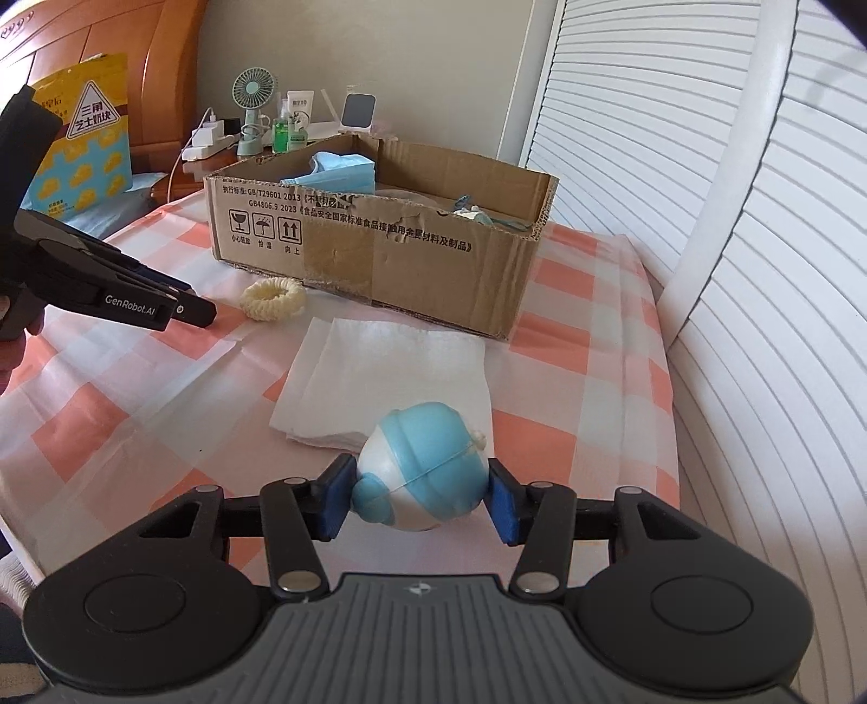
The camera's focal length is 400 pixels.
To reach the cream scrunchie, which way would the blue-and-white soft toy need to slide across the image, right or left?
left
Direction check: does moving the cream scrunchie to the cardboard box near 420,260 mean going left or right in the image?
right
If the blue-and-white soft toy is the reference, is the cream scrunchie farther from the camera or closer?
farther
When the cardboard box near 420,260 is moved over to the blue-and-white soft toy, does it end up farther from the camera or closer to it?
closer
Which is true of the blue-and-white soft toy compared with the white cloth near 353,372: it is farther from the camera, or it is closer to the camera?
closer
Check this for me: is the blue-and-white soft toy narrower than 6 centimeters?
yep
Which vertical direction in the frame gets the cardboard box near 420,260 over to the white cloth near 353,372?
down
